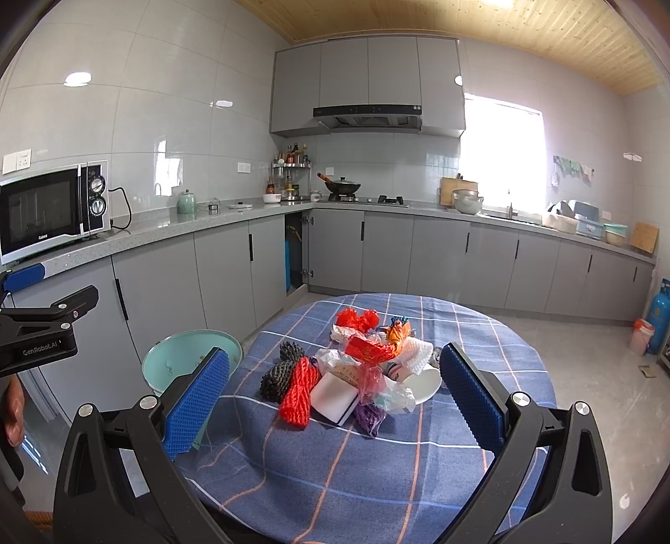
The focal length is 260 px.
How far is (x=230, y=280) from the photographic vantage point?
1.255 m

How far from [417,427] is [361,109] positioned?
217.4cm

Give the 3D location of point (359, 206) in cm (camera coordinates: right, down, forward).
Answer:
(21.6, -52.8, 195.9)

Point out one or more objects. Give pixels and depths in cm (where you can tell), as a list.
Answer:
- red bag [358,320]: 52.2 cm
- dark net [279,368]
- white block [335,396]: 31.1 cm
- red wrapper [371,350]: 29.3 cm
- red net [298,391]
- round tabletop [482,335]: 51.3 cm

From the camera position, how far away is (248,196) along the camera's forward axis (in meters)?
2.158

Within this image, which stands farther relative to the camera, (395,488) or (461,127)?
(461,127)

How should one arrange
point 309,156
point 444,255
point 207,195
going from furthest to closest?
point 309,156 > point 444,255 > point 207,195

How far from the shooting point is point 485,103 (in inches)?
71.71

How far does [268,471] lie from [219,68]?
2322 mm

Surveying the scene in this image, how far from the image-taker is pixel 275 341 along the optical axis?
49.3cm

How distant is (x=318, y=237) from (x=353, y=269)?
0.398 metres

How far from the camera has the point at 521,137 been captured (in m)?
1.790

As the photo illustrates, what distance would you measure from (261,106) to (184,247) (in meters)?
1.860

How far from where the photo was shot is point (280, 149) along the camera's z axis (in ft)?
8.204

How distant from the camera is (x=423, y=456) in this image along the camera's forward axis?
23.6cm

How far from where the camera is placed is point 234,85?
1.609 meters

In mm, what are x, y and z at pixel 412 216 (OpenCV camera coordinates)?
(615, -436, 1866)

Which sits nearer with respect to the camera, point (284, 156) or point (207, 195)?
point (207, 195)
